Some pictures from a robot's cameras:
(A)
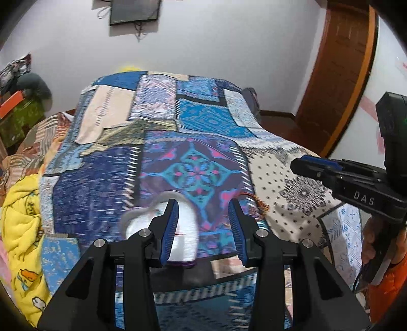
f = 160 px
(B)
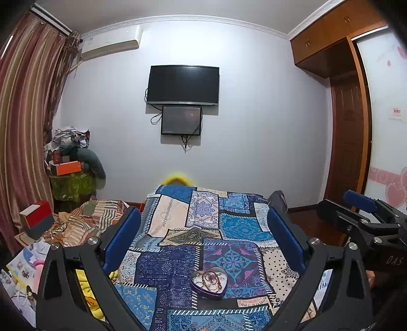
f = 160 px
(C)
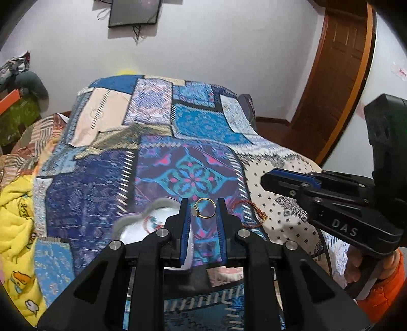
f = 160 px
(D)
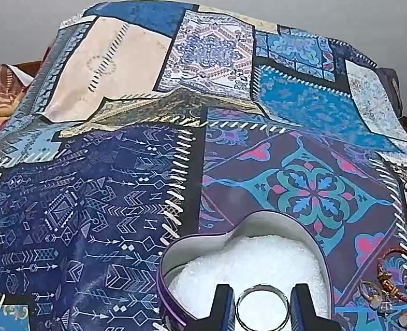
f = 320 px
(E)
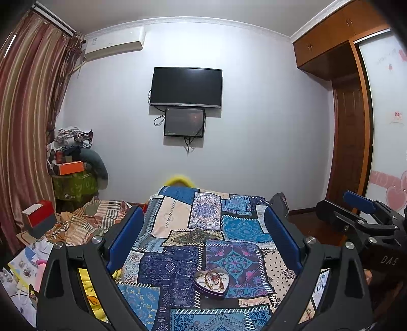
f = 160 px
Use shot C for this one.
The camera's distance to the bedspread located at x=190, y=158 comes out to 0.289 m.
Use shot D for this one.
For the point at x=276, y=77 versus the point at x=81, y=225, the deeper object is the point at x=276, y=77.
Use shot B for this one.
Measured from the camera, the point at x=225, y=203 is 0.923 m away.
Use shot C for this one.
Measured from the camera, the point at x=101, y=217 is 0.174 m away.
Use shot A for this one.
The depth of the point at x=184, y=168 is 0.263 m.
